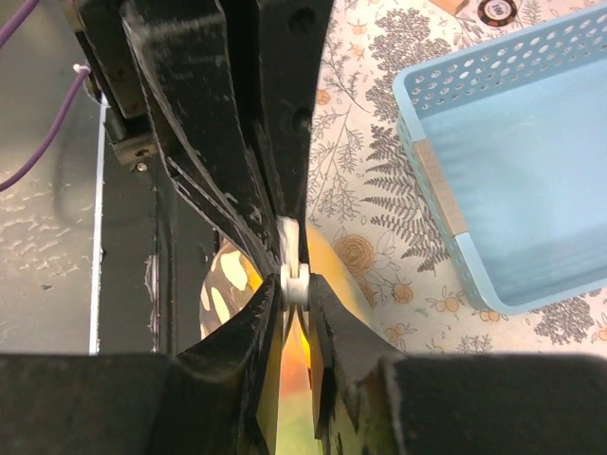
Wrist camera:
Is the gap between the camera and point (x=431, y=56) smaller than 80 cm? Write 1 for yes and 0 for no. 1
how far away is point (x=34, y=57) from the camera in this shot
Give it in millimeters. roughly 489 mm
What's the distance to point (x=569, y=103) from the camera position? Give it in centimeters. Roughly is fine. roughly 40 cm
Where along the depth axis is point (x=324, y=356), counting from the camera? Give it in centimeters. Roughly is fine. roughly 8 cm
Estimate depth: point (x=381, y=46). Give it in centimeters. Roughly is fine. roughly 45 cm
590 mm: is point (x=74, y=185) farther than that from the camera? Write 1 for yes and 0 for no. 0
